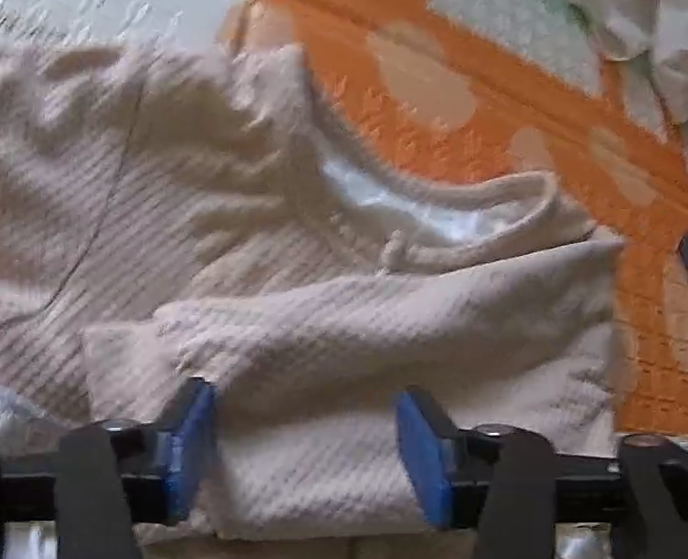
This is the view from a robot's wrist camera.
Q1. How far into the scene is the spot at (279, 469), counting from the camera? Tell me briefly.
A1. Roughly 18.1 centimetres from the viewpoint.

Q2. distance from camera to the spot at (477, 269)? Tell me briefly.
A2. Approximately 23.1 centimetres.

Q3. Depth estimate for the spot at (67, 293), please. Answer in a sentence.
A3. The depth is 17.9 centimetres.

Q4. What's the camera depth reading for the spot at (301, 366)? Tell me briefly.
A4. Estimated at 18.7 centimetres.

Q5. Less than 30 centimetres between the lens and the spot at (433, 334)?
A5. yes

Q6. I'd like the distance from the camera to the spot at (390, 558). Tell me briefly.
A6. Looks like 19.8 centimetres.

Q7. What is the direct line distance between the spot at (433, 334) and the spot at (502, 52)? Tell me briefly.
A7. Best guess: 20.0 centimetres.

